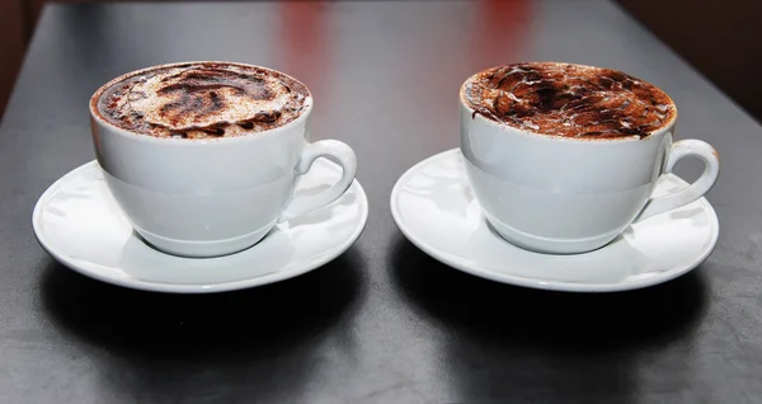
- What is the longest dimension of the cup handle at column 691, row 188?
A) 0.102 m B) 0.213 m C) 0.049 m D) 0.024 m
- C)
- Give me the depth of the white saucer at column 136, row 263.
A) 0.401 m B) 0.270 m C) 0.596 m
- C)
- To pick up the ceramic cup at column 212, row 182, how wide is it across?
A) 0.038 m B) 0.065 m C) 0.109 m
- C)
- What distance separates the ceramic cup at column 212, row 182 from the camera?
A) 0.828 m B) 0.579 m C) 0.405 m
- B)
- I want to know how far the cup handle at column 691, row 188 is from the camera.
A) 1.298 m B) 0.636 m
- B)
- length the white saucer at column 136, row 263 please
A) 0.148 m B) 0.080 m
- A)
